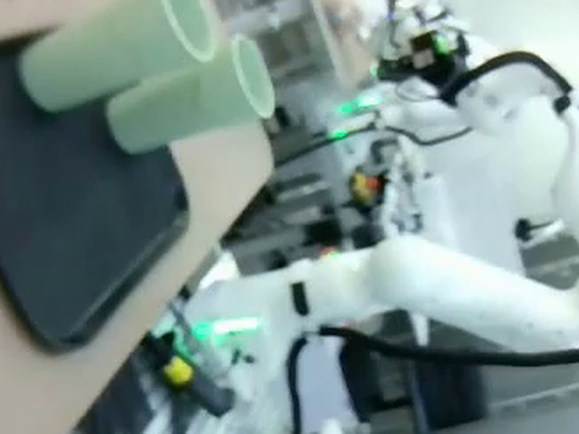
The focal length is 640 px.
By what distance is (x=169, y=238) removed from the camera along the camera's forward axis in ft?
2.301

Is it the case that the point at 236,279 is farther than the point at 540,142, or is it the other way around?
the point at 540,142

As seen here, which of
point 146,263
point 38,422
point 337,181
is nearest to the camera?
point 38,422

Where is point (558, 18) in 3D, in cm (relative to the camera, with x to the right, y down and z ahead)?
(214.0, -162.2, 471.1)

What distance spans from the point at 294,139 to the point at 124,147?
206.8 centimetres

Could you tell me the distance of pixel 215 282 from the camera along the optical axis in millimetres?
1096

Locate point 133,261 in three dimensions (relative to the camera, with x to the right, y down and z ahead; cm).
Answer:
(-15.8, 4.3, 63.9)

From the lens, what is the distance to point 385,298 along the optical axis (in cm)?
96.3

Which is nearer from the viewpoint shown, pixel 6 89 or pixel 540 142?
pixel 6 89

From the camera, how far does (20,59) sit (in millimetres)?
542

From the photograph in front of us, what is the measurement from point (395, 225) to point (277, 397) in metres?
1.419

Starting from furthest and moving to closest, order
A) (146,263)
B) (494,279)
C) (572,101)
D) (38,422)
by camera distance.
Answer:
(572,101)
(494,279)
(146,263)
(38,422)

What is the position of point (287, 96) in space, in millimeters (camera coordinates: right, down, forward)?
(-8, -558, 2953)

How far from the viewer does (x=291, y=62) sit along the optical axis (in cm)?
334.3

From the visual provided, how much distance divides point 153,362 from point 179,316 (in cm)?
12.4

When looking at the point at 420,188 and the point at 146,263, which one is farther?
the point at 420,188

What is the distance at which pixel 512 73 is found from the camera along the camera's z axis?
3.276 ft

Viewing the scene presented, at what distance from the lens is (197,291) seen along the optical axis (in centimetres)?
104.0

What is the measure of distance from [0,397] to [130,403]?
36.5 centimetres

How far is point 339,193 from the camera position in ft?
8.520

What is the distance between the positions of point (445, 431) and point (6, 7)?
12.150ft

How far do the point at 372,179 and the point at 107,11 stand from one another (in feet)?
7.658

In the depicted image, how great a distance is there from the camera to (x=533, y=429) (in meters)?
3.593
